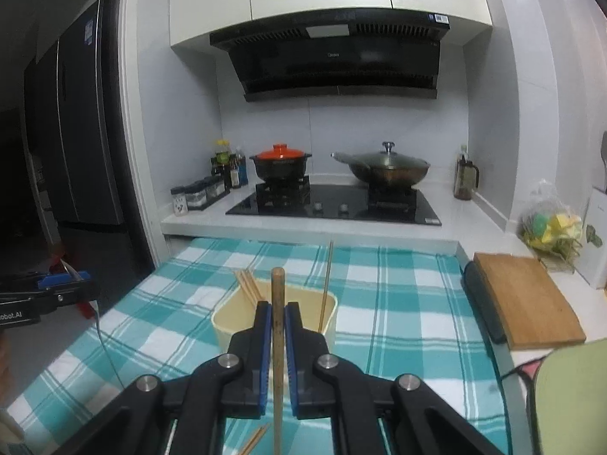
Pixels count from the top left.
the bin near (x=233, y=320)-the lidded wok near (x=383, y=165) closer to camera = bin
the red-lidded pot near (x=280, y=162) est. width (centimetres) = 20.1
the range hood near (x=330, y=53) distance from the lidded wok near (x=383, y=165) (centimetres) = 51.2
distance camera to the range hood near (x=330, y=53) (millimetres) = 839
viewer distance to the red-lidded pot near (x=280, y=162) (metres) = 0.947
